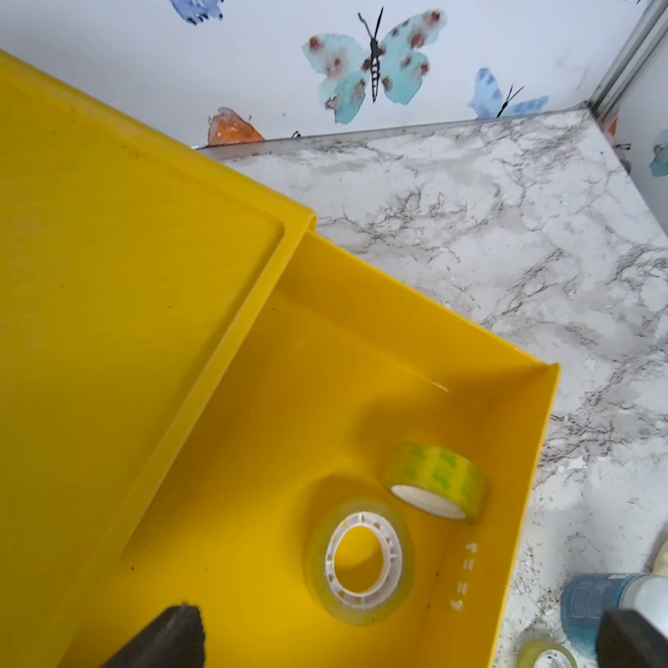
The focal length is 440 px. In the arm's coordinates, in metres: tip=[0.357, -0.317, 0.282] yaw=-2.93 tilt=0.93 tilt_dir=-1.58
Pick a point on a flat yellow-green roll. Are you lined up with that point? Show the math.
Flat yellow-green roll: pixel (360, 559)
Spot straight below the gripper: (331, 611)
Gap right in the image ≈ 0.012 m
Gap up in the image ≈ 0.019 m
Image right, in the arm's axes = (cos(yaw), sin(yaw)) = (cos(-2.93), sin(-2.93)) = (-0.978, -0.210)
Image up, in the arm's axes = (-sin(yaw), cos(yaw)) = (0.210, -0.978)
Move = gap right · image right + gap up · image up = 0.012 · (-0.978, -0.210) + 0.019 · (0.210, -0.978) = (-0.008, -0.021) m
Goal = tip + move = (0.357, -0.317) + (-0.008, -0.021) = (0.349, -0.338) m
Distance to move = √((-0.008)² + (-0.021)²) = 0.022 m
Lined up (within 0.02 m)? 0.022 ≥ 0.02, so no
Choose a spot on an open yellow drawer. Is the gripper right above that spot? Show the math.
Open yellow drawer: pixel (526, 465)
Spot straight below the gripper: (331, 611)
Gap right in the image ≈ 0.070 m
Gap up in the image ≈ 0.050 m
Image right, in the arm's axes = (cos(yaw), sin(yaw)) = (cos(-2.93), sin(-2.93)) = (-0.978, -0.210)
Image up, in the arm's axes = (-sin(yaw), cos(yaw)) = (0.210, -0.978)
Move = gap right · image right + gap up · image up = 0.070 · (-0.978, -0.210) + 0.050 · (0.210, -0.978) = (-0.058, -0.064) m
Goal = tip + move = (0.357, -0.317) + (-0.058, -0.064) = (0.299, -0.381) m
Distance to move = √((-0.058)² + (-0.064)²) = 0.086 m
Lined up (within 0.02 m)? 0.086 ≥ 0.02, so no
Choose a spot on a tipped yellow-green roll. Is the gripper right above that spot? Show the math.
Tipped yellow-green roll: pixel (435, 480)
Spot straight below the gripper: (331, 611)
Gap right in the image ≈ 0.037 m
Gap up in the image ≈ 0.046 m
Image right, in the arm's axes = (cos(yaw), sin(yaw)) = (cos(-2.93), sin(-2.93)) = (-0.978, -0.210)
Image up, in the arm's axes = (-sin(yaw), cos(yaw)) = (0.210, -0.978)
Move = gap right · image right + gap up · image up = 0.037 · (-0.978, -0.210) + 0.046 · (0.210, -0.978) = (-0.027, -0.053) m
Goal = tip + move = (0.357, -0.317) + (-0.027, -0.053) = (0.330, -0.370) m
Distance to move = √((-0.027)² + (-0.053)²) = 0.059 m
Lined up (within 0.02 m)? 0.059 ≥ 0.02, so no
